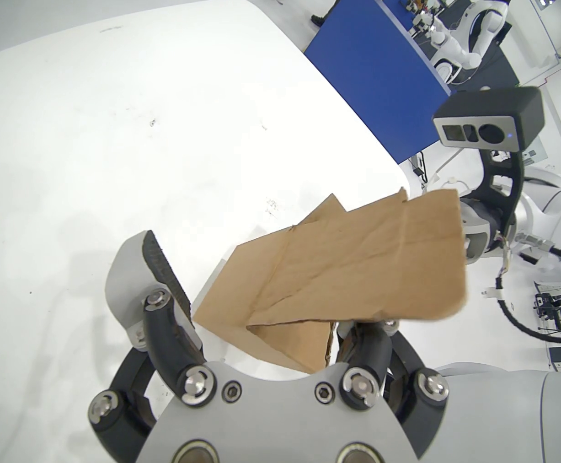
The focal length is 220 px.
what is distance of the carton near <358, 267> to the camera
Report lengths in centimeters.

8.9 centimeters.

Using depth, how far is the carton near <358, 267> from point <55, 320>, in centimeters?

20.8 centimeters.

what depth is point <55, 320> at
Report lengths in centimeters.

14.2 centimeters.

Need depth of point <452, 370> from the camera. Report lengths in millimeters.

376 millimeters.

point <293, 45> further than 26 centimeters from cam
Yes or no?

Yes.

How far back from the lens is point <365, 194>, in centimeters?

44.3 centimeters.

